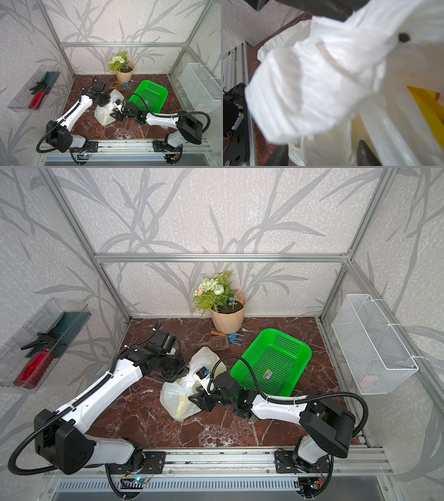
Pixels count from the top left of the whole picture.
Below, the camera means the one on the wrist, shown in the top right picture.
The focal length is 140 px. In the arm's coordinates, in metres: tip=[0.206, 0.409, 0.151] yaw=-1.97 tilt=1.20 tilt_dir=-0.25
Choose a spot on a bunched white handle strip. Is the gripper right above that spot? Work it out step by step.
Bunched white handle strip: at (320, 75)
Spot straight below the gripper: (321, 145)
Error right in the picture ≈ 0.023 m
Error up in the picture ≈ 0.004 m
Picture right, in the arm's axes = (cos(yaw), sin(yaw)) = (cos(-1.97), sin(-1.97)) = (-0.389, -0.921)
Picture up, in the arm's axes = (-sin(yaw), cos(yaw)) = (0.921, -0.389)
Move = error right · picture right + error up · picture up = 0.023 · (-0.389, -0.921) + 0.004 · (0.921, -0.389) = (-0.005, -0.023) m
Target = tip + move = (0.206, 0.409) + (-0.005, -0.023) = (0.201, 0.386) m
Distance to move = √((-0.005)² + (-0.023)²) = 0.024 m
Lined up (within 0.02 m)? 0.024 ≥ 0.02, so no
